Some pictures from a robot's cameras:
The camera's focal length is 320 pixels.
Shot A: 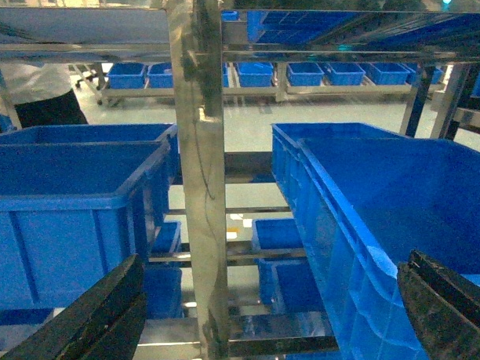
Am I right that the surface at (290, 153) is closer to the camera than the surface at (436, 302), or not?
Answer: Nope
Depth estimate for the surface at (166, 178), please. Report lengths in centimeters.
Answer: It's about 71.9 centimeters away.
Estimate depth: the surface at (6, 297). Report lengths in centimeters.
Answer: It's about 43.7 centimeters away.
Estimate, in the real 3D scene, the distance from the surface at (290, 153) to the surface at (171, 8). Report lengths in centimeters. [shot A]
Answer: approx 55.9 centimeters
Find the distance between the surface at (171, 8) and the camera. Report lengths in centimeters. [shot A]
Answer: 21.8 centimeters or so.
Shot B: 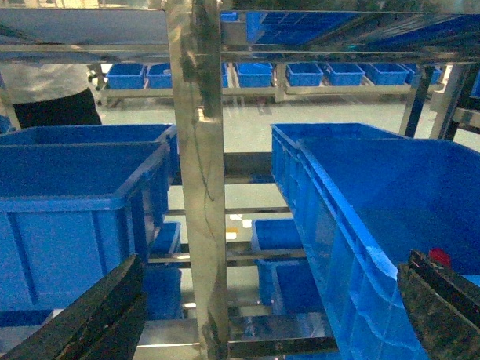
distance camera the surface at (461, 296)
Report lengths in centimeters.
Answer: Close to 7.6 centimeters.
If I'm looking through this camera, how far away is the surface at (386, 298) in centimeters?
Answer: 26.3 centimeters or so.
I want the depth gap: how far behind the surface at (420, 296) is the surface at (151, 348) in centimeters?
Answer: Depth difference is 31.7 centimeters.
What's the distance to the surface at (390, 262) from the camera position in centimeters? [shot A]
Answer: About 26.8 centimeters.
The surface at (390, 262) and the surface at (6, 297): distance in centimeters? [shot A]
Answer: ~49.0 centimeters
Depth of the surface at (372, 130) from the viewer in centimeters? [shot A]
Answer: Depth: 97.5 centimeters.
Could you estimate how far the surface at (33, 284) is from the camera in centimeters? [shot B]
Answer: It's 43.3 centimeters away.
